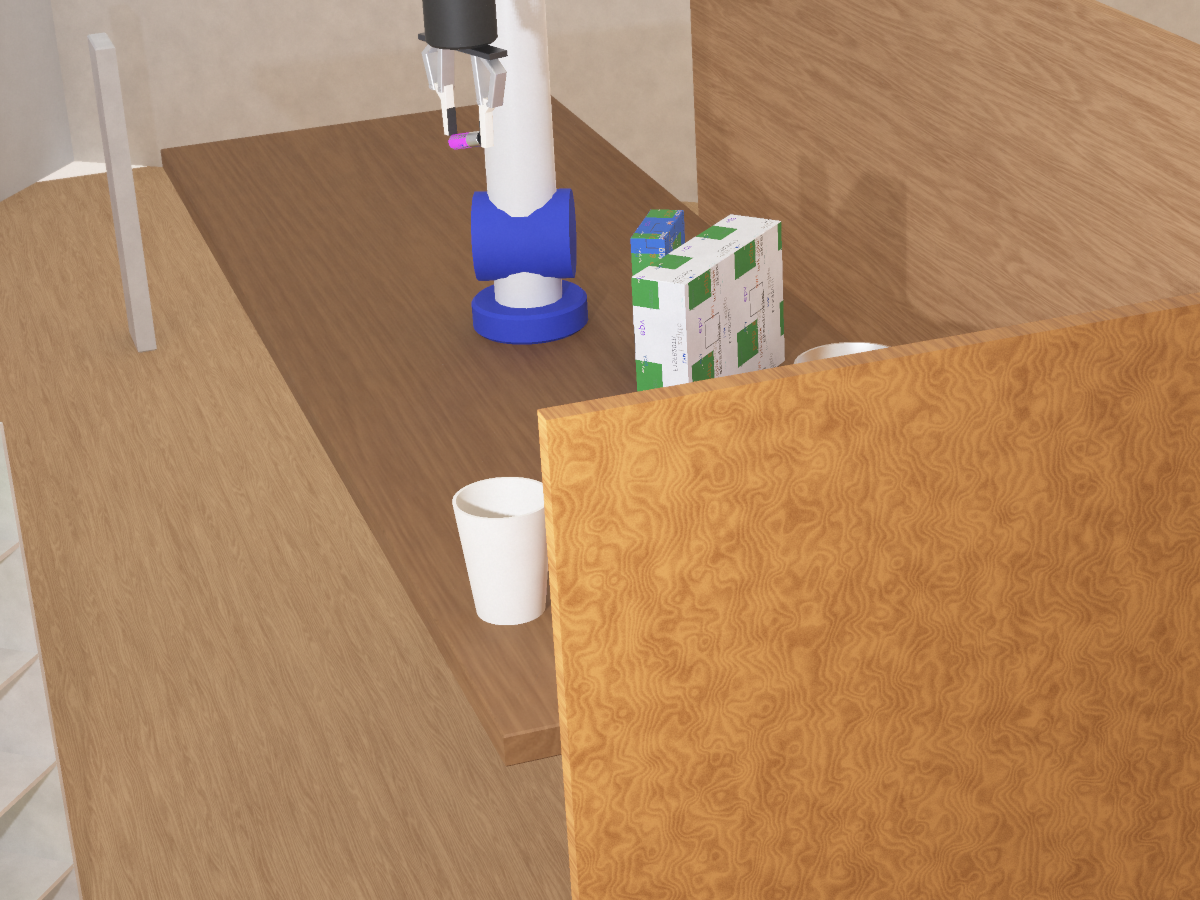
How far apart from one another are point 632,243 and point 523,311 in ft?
0.694

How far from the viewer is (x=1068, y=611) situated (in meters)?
1.796

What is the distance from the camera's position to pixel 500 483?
2154 millimetres

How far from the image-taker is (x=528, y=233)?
2.711 m

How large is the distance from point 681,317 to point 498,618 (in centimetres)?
45.7

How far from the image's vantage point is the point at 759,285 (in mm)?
2575

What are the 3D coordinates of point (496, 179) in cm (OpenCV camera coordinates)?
(-11.5, -30.2, 270.9)

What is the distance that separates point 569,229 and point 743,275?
0.860 ft

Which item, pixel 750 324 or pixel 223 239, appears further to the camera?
pixel 223 239

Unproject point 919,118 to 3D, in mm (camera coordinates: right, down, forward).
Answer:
(394, -409, 2995)

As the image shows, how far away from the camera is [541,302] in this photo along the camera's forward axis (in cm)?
275.6

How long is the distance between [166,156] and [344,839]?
1.017 metres

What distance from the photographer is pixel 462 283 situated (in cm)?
294.7

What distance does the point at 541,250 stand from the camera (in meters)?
2.715

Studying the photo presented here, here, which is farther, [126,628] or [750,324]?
[126,628]

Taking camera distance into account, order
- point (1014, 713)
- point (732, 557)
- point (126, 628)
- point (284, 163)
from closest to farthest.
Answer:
point (732, 557)
point (1014, 713)
point (284, 163)
point (126, 628)

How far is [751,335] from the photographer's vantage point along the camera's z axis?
257.9cm
